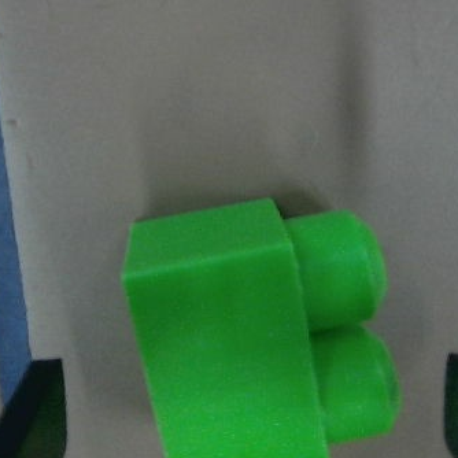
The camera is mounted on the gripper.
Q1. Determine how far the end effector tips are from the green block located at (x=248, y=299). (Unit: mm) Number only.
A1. 35

